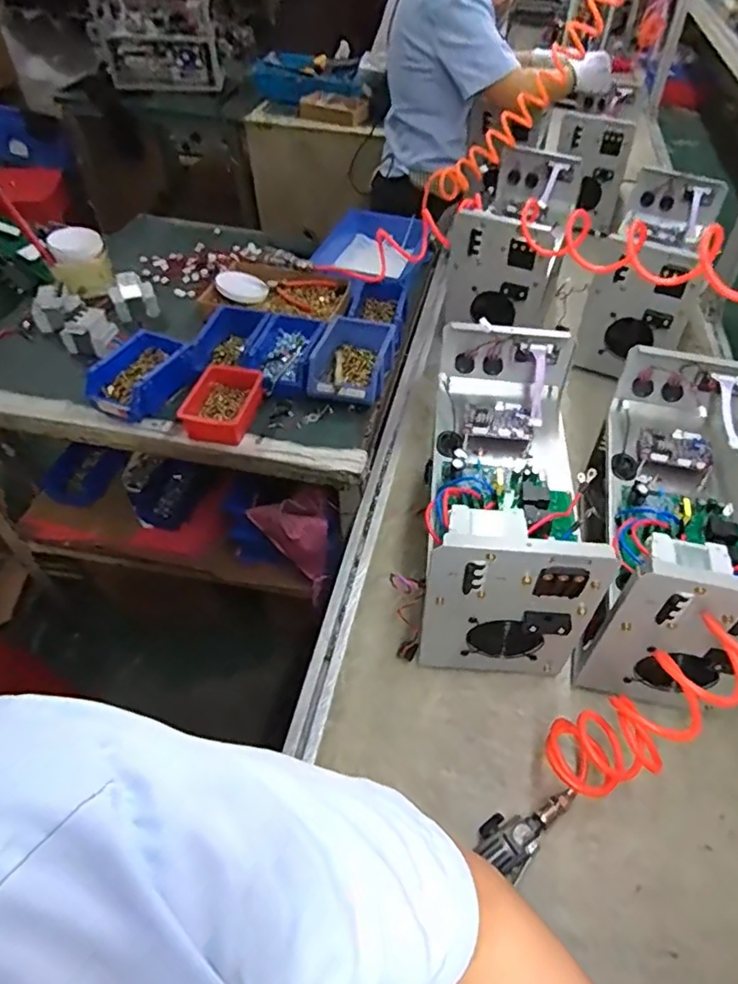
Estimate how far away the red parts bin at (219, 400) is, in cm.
96.6
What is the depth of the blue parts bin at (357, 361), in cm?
105.2
